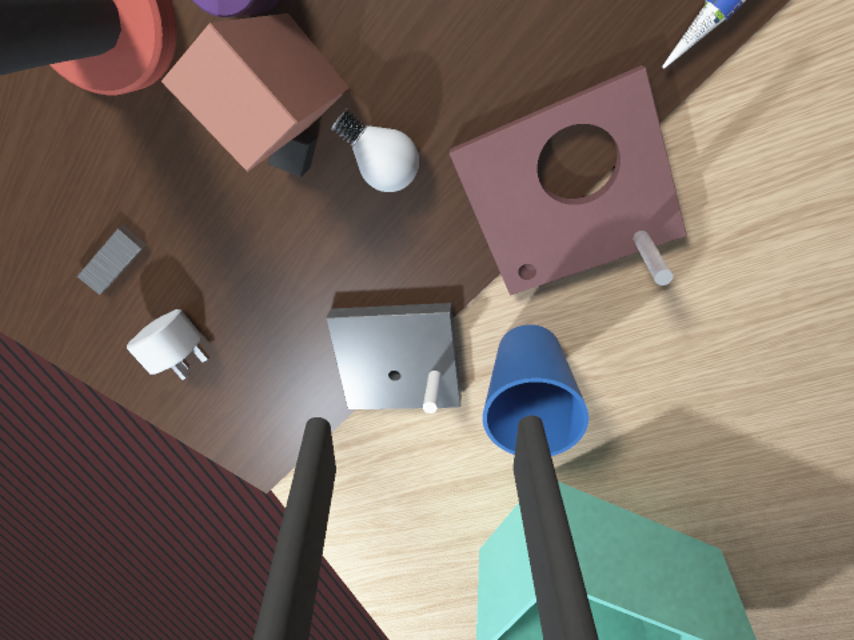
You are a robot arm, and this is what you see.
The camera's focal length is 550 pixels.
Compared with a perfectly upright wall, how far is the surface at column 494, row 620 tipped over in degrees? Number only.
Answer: 0
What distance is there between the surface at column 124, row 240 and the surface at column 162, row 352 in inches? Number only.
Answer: 3.5
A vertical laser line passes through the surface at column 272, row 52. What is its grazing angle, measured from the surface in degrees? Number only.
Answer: 0
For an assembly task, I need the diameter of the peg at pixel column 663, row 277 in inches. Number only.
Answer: 0.4
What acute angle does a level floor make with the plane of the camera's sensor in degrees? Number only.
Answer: 32
